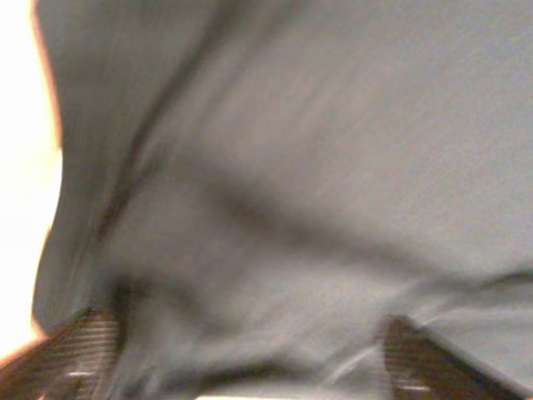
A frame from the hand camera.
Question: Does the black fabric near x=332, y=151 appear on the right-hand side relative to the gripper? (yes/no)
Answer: yes

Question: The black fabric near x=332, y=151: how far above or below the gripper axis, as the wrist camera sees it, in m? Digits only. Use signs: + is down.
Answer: -0.017

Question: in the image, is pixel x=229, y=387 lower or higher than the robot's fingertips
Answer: lower

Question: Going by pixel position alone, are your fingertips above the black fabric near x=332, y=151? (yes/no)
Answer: no

